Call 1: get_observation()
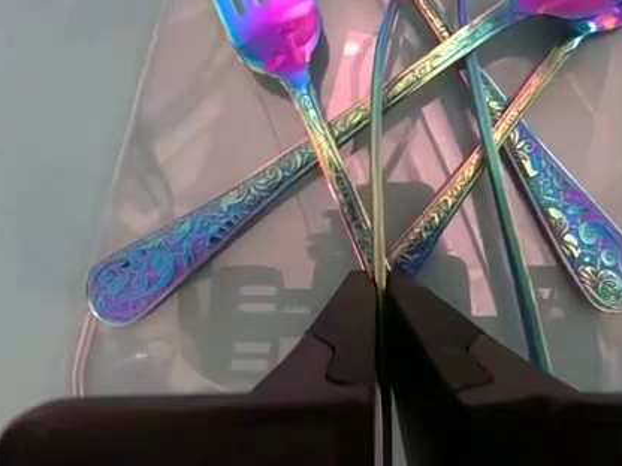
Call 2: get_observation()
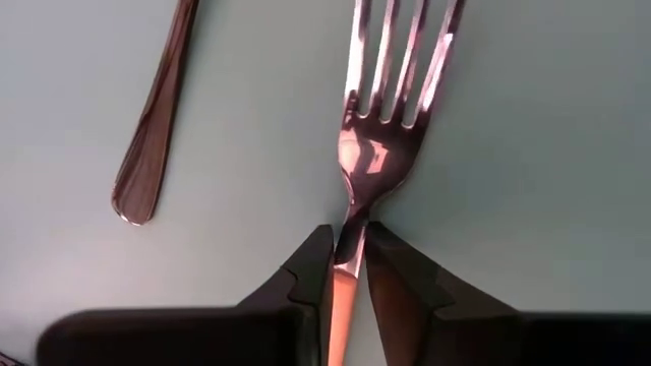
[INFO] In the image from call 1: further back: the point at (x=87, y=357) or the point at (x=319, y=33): the point at (x=87, y=357)
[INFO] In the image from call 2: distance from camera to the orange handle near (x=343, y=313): 11.6 centimeters
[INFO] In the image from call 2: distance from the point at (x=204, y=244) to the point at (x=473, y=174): 10.2 centimeters
